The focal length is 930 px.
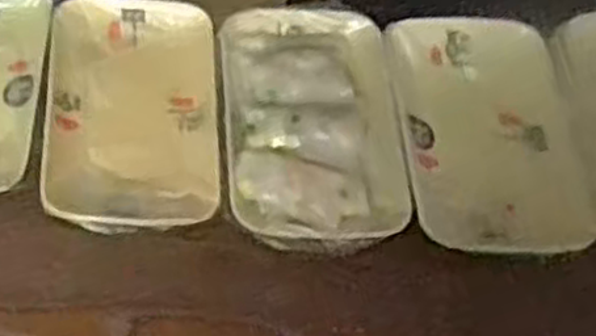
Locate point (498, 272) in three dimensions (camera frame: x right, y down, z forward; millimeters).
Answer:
(126, 67, 642)

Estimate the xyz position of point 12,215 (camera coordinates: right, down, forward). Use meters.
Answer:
(-0.190, 0.033, 0.607)

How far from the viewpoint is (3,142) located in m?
0.624

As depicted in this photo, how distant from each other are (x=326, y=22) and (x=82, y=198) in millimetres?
228

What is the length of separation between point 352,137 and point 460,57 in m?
0.131

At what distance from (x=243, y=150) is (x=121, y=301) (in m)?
0.131

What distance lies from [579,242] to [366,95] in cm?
16.7

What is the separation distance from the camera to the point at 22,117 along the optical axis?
63.3 centimetres

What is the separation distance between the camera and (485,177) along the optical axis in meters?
0.687

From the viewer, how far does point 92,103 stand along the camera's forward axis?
653 millimetres

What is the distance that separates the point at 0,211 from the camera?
607 mm

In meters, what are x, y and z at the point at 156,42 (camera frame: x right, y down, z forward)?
(-0.104, -0.093, 0.684)

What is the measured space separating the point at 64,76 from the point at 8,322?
0.180 meters

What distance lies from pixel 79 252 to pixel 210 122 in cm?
13.2

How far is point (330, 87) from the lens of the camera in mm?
653

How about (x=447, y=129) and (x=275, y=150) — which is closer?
(x=275, y=150)

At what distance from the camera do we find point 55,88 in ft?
2.116

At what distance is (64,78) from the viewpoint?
65.2 centimetres

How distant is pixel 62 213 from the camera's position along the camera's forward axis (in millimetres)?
598

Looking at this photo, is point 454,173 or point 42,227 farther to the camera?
point 454,173

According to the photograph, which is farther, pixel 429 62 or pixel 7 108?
pixel 429 62
